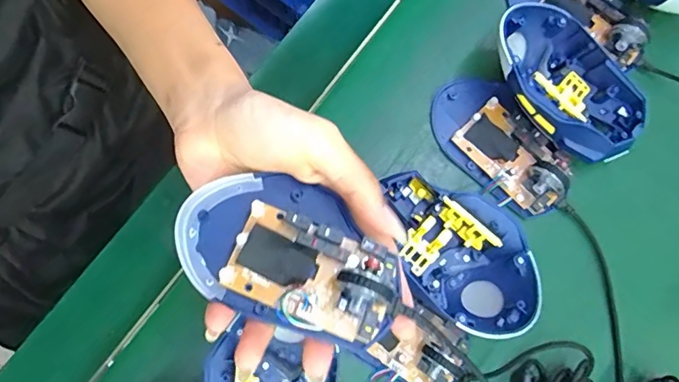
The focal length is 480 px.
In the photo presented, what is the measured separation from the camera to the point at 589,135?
322mm

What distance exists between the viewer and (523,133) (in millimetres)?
342

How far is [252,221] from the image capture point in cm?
24.1

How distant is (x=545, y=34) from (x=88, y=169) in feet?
1.175

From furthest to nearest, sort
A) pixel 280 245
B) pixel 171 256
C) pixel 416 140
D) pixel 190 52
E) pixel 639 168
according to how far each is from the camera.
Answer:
pixel 639 168, pixel 416 140, pixel 171 256, pixel 190 52, pixel 280 245

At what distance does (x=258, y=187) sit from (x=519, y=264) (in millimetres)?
171

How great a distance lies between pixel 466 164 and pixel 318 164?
0.485 feet

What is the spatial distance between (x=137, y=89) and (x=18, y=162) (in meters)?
0.103

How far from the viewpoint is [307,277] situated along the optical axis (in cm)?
23.5

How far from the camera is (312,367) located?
23.2 centimetres

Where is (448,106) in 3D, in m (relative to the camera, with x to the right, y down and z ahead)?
(0.080, -0.063, 0.355)

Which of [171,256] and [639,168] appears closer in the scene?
[171,256]

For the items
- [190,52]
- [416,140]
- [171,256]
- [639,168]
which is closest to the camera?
[190,52]

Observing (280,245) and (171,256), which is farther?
(171,256)

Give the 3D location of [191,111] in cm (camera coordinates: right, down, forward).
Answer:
(-8.2, -4.4, 26.0)

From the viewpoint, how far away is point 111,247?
318 mm

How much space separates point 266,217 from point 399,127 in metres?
0.154

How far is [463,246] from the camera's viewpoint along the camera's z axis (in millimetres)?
327

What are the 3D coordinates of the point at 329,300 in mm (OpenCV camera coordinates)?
(-5, 52, 236)

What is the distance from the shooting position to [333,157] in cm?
23.4

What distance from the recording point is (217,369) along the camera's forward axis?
0.286 metres

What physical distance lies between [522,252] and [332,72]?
0.179 m

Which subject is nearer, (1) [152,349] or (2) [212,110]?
(2) [212,110]
